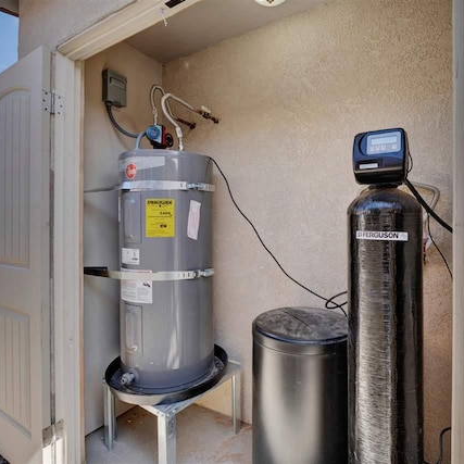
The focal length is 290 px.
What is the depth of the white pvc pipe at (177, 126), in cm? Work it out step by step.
Edge pixels: (161, 97), (184, 149)
Physical size ≈ 33.8 cm
Apparent size = √((184 − 161)² + (149 − 97)²) = 57 px
Depth = focal length × physical size / apparent size = 290 × 33.8 / 57 = 172.0 cm
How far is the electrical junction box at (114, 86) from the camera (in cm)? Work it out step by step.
Edge pixels: (114, 70), (114, 107)
Physical size ≈ 22.5 cm
Apparent size = 107 − 70 = 37 px
Depth = focal length × physical size / apparent size = 290 × 22.5 / 37 = 176.4 cm
